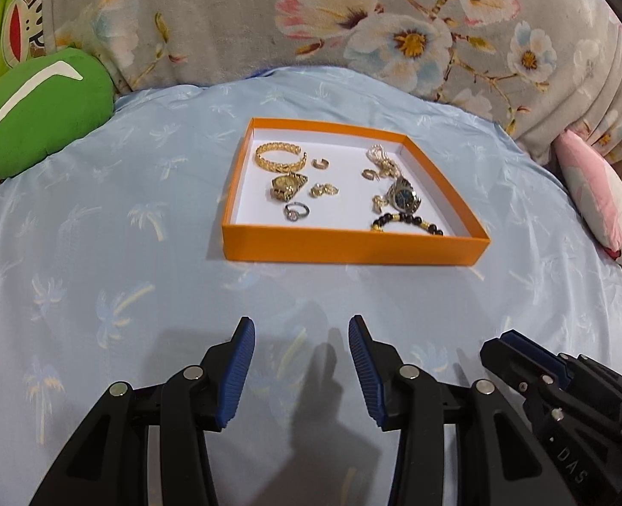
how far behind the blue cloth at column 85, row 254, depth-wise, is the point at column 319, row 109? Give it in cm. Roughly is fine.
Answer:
around 22 cm
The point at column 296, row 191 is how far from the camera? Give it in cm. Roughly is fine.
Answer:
around 23 cm
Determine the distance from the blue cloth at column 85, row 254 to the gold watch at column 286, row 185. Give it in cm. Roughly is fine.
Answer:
around 18 cm
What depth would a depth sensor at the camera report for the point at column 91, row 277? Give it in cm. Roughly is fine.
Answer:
around 14 cm
